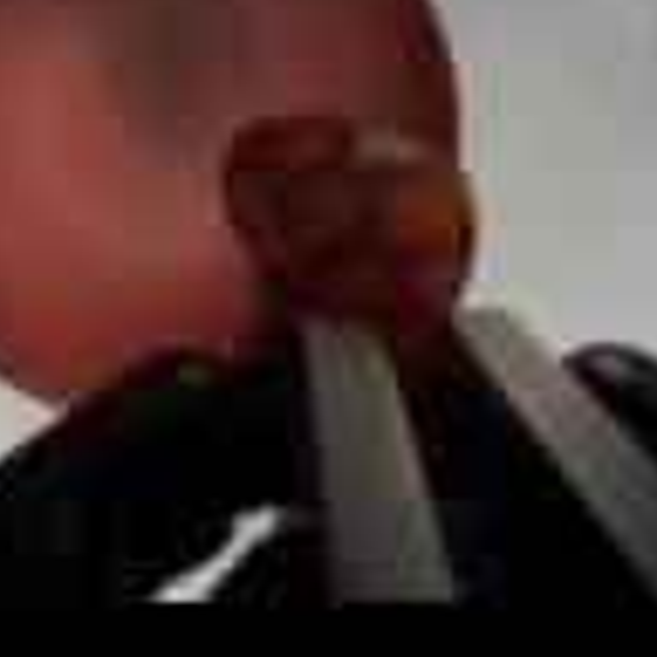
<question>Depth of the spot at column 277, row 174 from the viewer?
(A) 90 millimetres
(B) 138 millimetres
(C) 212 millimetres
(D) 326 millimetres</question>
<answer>(B)</answer>
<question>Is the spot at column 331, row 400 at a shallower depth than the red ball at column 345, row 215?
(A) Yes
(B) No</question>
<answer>(A)</answer>
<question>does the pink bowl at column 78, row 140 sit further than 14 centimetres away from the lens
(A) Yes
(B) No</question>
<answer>(A)</answer>
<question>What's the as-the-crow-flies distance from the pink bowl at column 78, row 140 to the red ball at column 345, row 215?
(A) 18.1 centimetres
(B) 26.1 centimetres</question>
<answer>(A)</answer>
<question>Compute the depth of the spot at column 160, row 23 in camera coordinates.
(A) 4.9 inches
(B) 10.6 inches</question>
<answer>(B)</answer>
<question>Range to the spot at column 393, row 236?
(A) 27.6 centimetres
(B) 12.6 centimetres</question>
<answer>(B)</answer>
